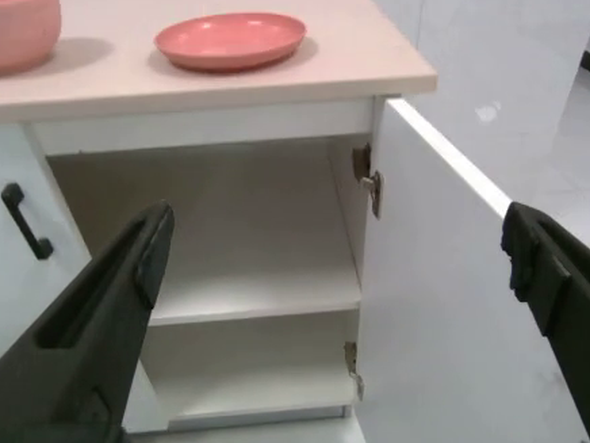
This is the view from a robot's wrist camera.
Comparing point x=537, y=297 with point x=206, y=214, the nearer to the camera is point x=537, y=297.
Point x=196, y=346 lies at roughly ninety-two centimetres from the camera.
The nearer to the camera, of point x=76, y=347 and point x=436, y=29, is point x=76, y=347.
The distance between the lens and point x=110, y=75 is forty-six centimetres.
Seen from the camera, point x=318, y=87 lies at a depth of forty-two centimetres.
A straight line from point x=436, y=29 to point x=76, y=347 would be one hundred seven centimetres long.
